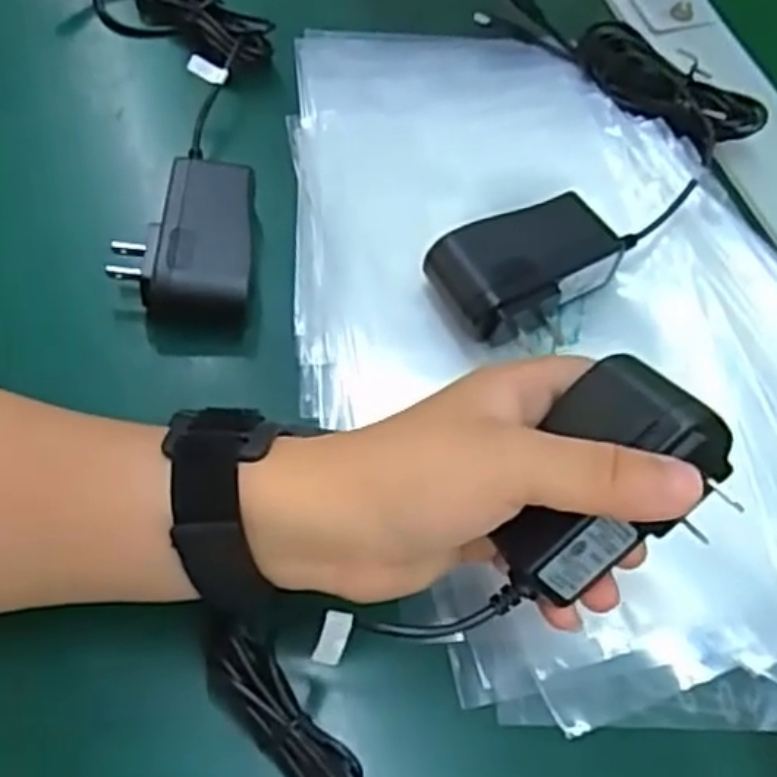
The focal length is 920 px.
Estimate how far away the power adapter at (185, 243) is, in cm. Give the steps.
Edges: (182, 155), (182, 327)
Actual span: about 7.4 cm
Span in pixels = 327 - 155 = 172 px
Depth = focal length * actual span / span in pixels = 920 * 7.4 / 172 = 39.6 cm
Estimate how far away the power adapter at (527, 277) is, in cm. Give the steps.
Edges: (445, 306), (598, 215)
Actual span: about 7.4 cm
Span in pixels = sqrt((598 - 445)^2 + (306 - 215)^2) = 178 px
Depth = focal length * actual span / span in pixels = 920 * 7.4 / 178 = 38.2 cm
